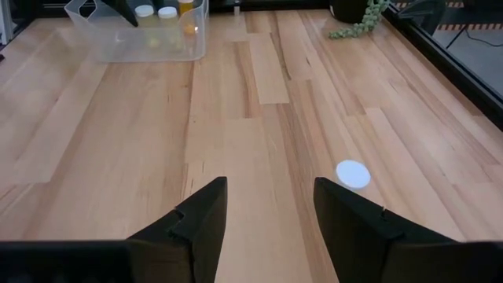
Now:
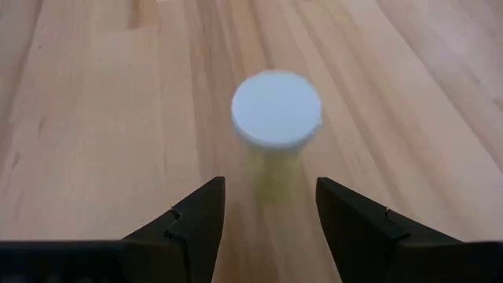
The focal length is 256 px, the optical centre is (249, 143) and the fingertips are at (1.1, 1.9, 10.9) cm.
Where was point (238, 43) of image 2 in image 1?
[310, 135]
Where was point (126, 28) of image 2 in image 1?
[242, 117]
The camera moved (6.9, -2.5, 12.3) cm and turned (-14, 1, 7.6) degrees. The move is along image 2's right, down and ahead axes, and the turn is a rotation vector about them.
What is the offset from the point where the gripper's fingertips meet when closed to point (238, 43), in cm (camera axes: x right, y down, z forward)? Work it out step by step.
In image 1: (310, 135)
Lens distortion: small
With the camera's turn undone = (310, 135) rotated by (14, -1, -7.6) degrees = (302, 63)
Parallax in x = 302 - 238 = 64 px
Pixels from centre = 302 - 249 = 53 px
Depth = (focal length * move right - pixels from centre * move ahead) / parallax = (256 * 6.9 - 53 * 12.3) / 64 = (1766.4 - 651.9) / 64 = 1114.5 / 64 = 17.4 cm
Right of the camera = (x - centre x) * depth / focal length = (238 - 249) * 17.4 / 256 = -0.7 cm
Down from the camera = (y - centre y) * depth / focal length = (43 - 143) * 17.4 / 256 = -6.8 cm
Offset = (right, down, depth) - fingertips = (-0.7, -6.8, 17.4) - (1.1, 1.9, 10.9) = (-1.8, -8.7, 6.5) cm
Between the fingers? no
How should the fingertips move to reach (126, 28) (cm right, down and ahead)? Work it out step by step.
In image 1: (242, 117)
Lens distortion: small
With the camera's turn undone = (242, 117) rotated by (14, -1, -7.6) degrees = (229, 53)
Parallax in x = 229 - 126 = 103 px
Pixels from centre = 229 - 249 = -20 px
Depth = (focal length * move right - pixels from centre * move ahead) / parallax = (256 * 6.9 - (-20) * 12.3) / 103 = (1766.4 - (-246)) / 103 = 2012.4 / 103 = 19.5 cm
Right of the camera ~ -9.6 cm
Down from the camera ~ -8.9 cm
Offset = (right, down, depth) - fingertips = (-9.6, -8.9, 19.5) - (1.1, 1.9, 10.9) = (-10.7, -10.8, 8.6) cm
Between the fingers? no
